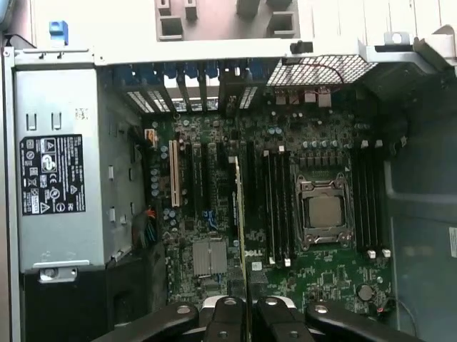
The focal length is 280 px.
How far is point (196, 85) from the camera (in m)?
0.29
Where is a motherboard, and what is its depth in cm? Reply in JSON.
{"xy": [265, 199], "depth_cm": 38.1}
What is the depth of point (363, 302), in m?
0.38
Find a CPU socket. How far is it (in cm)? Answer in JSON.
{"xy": [323, 199], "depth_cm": 38.1}
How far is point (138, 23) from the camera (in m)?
0.40
